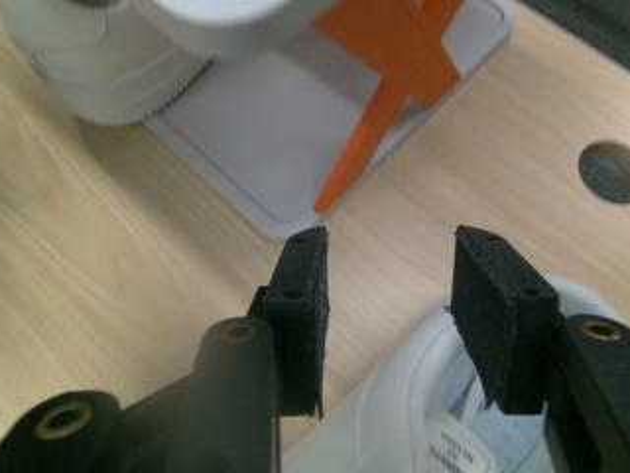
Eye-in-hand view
In this image, the depth of the surface at x=71, y=79 is roughly 0.259 meters.
The surface at x=87, y=298 sits 0.267 meters from the camera.
From the lens, the surface at x=552, y=239 is about 0.262 meters away.
The surface at x=428, y=87 and the surface at x=552, y=239 are 0.125 meters apart.
